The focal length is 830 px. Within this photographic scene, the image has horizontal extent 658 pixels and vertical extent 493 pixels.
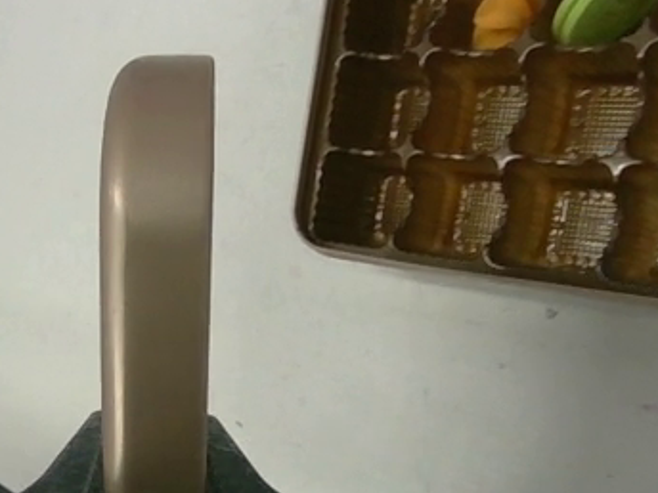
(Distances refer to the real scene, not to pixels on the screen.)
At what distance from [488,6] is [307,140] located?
92mm

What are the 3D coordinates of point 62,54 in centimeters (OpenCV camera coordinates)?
(-19.6, -14.2, 59.9)

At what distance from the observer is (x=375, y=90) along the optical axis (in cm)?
39.7

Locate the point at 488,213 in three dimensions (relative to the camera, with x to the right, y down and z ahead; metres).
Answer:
(0.065, -0.013, 0.371)

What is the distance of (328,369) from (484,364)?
0.280ft

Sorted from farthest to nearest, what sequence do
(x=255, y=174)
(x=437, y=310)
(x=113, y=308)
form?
(x=255, y=174), (x=437, y=310), (x=113, y=308)

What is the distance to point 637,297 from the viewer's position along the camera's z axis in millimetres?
307

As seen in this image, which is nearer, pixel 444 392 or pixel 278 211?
pixel 444 392

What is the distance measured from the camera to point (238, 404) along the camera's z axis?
47.3cm

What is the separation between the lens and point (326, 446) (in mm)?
437

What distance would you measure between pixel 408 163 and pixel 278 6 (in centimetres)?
16.1

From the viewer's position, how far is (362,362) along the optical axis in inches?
16.93

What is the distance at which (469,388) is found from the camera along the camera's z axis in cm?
39.6

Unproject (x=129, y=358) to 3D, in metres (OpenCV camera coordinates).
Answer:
(-0.023, 0.013, 0.093)

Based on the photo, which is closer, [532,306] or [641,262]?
[641,262]

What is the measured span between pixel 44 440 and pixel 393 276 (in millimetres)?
307

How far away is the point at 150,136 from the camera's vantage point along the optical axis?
9.4cm

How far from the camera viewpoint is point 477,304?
1.306 feet

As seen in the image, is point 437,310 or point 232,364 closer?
point 437,310

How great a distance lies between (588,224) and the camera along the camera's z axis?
35.3 centimetres

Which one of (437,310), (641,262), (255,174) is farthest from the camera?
(255,174)

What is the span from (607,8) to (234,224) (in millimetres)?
229

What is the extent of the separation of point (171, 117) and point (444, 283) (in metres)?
0.324
